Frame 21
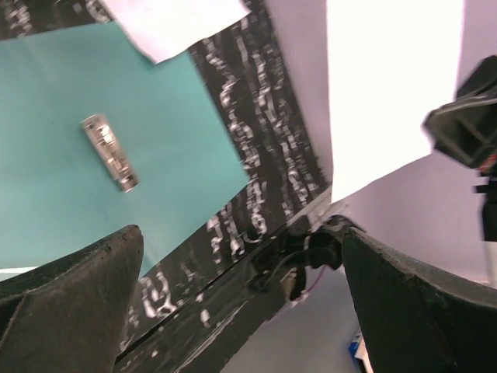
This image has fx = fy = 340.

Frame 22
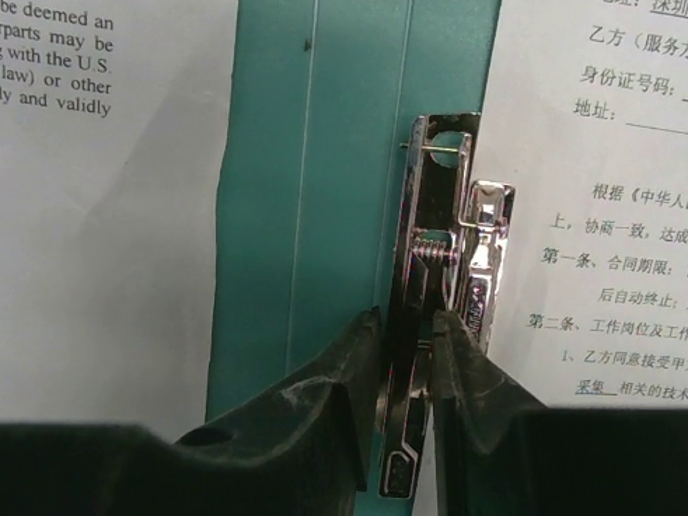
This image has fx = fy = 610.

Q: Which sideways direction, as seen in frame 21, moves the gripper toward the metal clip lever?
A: Left.
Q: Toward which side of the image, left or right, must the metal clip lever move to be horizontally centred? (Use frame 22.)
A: Left.
